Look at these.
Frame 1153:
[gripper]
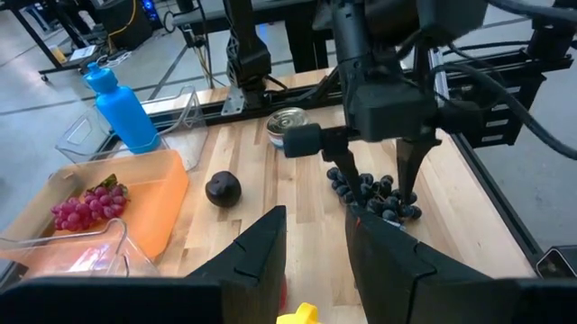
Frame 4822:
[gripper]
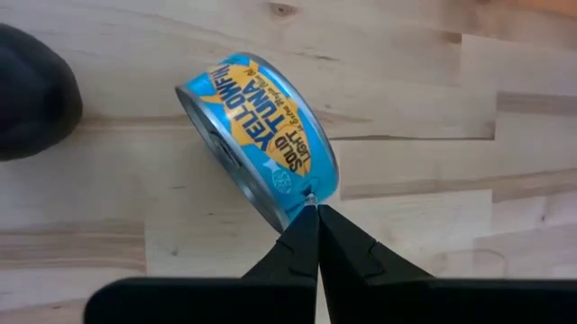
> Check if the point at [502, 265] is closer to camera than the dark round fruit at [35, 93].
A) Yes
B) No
B
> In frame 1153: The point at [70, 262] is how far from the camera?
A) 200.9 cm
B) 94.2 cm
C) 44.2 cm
C
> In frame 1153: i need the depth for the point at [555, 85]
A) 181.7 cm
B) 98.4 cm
A
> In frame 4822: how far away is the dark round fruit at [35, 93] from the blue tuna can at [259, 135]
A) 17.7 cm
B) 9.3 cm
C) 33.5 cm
B
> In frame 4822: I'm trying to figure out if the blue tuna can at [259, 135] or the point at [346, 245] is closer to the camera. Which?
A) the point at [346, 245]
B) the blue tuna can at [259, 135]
A
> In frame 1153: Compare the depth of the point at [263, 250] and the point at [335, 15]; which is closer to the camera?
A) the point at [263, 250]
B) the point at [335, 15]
A
